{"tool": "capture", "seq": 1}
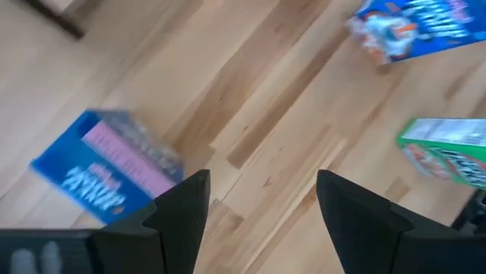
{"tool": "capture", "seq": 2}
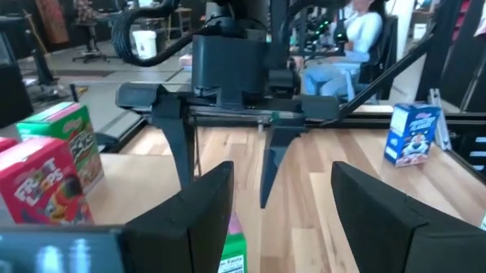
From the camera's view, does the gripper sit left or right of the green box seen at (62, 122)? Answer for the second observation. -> Right.
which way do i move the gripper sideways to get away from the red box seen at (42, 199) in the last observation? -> Right.
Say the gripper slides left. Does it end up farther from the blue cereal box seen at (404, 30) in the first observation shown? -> Yes.
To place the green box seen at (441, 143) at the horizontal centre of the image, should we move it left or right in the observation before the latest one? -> Left.
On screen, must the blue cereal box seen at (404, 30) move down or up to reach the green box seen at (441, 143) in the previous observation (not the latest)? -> Down.
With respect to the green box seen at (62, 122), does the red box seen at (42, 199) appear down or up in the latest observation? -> Down.
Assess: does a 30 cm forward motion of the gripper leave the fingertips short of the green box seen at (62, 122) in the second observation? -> No.
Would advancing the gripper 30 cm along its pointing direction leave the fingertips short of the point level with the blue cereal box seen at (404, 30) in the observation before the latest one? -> No.
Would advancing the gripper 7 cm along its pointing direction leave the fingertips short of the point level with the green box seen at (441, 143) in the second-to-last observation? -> Yes.
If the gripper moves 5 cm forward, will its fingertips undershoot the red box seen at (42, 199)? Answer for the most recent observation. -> Yes.
